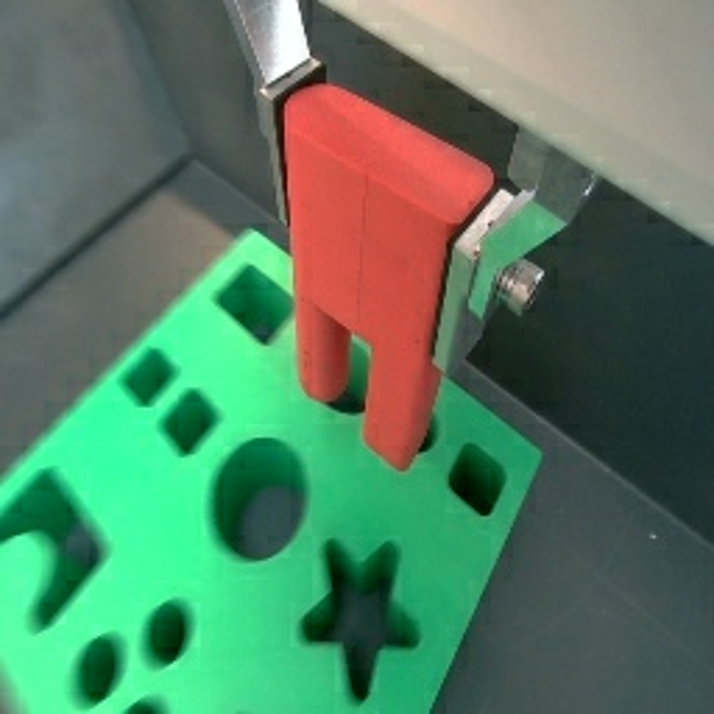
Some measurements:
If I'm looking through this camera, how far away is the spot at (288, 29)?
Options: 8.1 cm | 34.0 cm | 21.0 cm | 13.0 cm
13.0 cm
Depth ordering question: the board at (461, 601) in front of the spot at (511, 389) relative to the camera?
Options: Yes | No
Yes
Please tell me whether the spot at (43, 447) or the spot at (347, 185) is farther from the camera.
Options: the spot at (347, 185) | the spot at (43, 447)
the spot at (43, 447)
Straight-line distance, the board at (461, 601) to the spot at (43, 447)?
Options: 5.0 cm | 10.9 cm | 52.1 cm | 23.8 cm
23.8 cm
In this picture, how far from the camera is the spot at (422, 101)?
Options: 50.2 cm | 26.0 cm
26.0 cm
